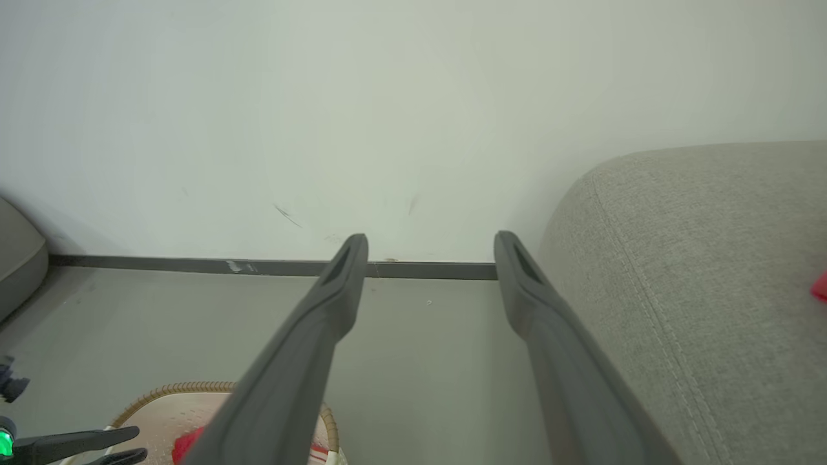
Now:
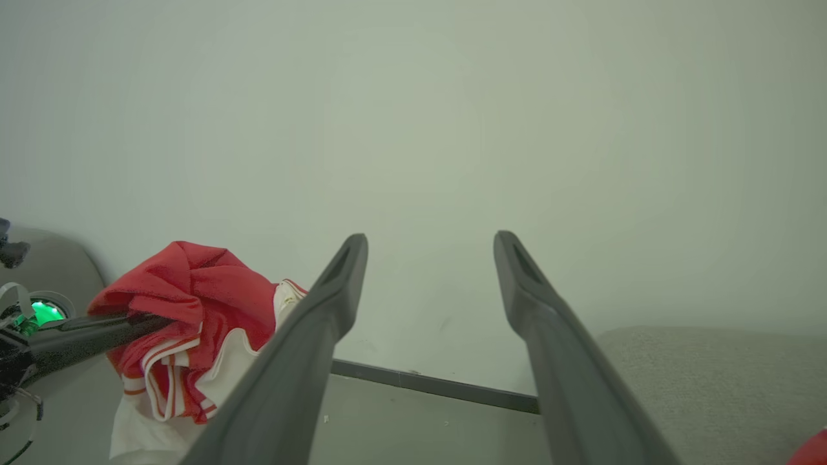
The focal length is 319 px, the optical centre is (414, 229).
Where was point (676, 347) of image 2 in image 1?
[682, 161]
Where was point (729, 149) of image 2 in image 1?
out of view
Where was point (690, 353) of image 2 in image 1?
[700, 163]
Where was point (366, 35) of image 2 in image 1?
out of view
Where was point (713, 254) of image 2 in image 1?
[719, 59]
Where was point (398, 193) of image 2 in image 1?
[329, 34]
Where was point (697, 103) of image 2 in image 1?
out of view
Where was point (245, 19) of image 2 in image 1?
out of view
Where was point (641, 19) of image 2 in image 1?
out of view
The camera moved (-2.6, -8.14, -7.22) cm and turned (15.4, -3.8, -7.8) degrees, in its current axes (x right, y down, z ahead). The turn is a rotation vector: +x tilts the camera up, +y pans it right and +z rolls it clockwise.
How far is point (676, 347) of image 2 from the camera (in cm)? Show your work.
Same point in image 1: (682, 161)
Lens distortion: too large to triangulate
Estimated depth ≈ 33.2 cm
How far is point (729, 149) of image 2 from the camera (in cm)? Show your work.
Same point in image 1: out of view, so can't triangulate
Estimated depth ≈ 36.0 cm
